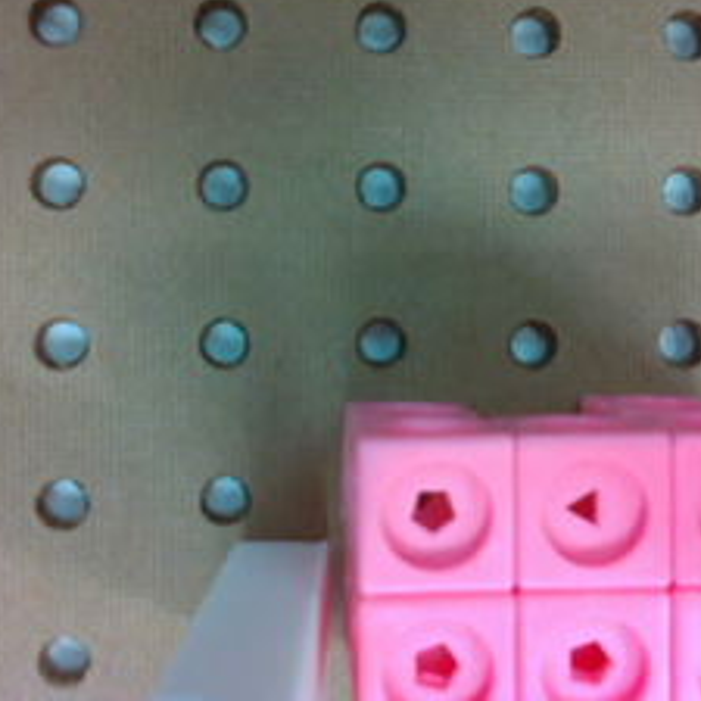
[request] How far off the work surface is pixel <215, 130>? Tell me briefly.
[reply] It's 0.000 m up.
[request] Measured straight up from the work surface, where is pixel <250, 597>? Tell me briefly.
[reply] It's 0.023 m up.
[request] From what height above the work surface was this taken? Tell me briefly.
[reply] The camera is at 0.146 m.
